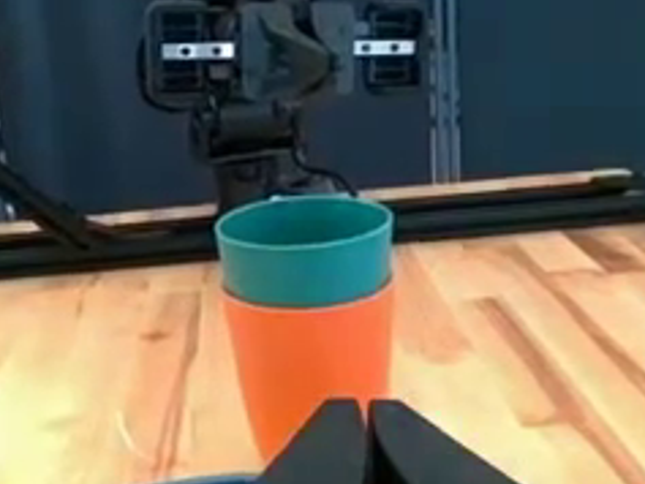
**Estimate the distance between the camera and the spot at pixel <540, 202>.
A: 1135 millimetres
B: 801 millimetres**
B

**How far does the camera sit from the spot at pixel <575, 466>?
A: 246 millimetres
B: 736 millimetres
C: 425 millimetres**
C

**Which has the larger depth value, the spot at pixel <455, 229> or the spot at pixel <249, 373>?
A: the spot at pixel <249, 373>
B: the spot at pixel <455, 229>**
B

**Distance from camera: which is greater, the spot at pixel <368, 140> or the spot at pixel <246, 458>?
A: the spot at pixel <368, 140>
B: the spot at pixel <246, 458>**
A

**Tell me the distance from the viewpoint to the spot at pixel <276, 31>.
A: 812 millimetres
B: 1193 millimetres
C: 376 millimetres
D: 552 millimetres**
D

